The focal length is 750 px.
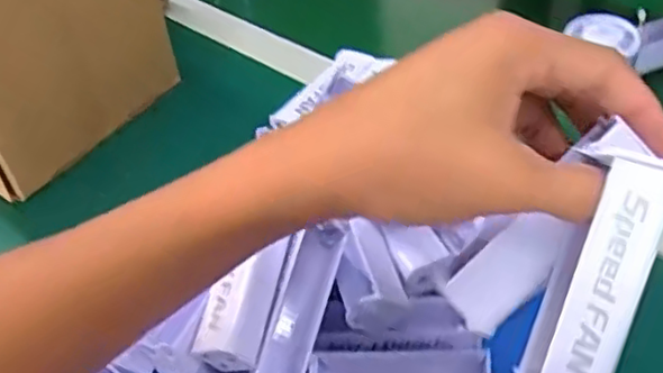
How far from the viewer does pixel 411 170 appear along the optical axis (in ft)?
0.856

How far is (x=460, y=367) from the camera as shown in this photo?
0.412 m

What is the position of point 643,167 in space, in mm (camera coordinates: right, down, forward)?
(116, -7, 278)

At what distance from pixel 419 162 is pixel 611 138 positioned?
93 mm

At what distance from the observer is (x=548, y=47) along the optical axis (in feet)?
0.930

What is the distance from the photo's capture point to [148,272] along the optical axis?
290mm

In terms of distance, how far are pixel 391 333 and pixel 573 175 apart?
18.6 centimetres

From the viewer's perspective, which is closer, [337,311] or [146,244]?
[146,244]

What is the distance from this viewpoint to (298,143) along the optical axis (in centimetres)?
26.7

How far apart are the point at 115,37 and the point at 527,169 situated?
1.382 feet

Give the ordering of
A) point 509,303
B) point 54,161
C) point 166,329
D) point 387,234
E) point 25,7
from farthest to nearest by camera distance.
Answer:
1. point 54,161
2. point 25,7
3. point 387,234
4. point 166,329
5. point 509,303

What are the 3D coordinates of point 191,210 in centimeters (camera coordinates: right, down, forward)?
(-5.0, 0.9, 26.8)

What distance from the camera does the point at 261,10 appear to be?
939 millimetres

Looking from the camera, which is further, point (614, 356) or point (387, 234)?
point (387, 234)

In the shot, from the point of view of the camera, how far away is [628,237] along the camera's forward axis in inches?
11.06

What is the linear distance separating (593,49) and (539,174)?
0.061 m

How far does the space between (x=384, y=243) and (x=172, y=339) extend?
5.21 inches

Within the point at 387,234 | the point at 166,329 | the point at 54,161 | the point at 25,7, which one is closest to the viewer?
the point at 166,329

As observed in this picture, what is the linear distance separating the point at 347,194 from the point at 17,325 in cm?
14.0

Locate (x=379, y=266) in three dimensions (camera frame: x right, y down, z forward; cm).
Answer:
(2.8, 4.7, 43.0)

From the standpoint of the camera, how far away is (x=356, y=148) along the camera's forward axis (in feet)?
0.861

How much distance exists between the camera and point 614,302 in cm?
28.4

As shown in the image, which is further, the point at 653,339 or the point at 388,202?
the point at 653,339
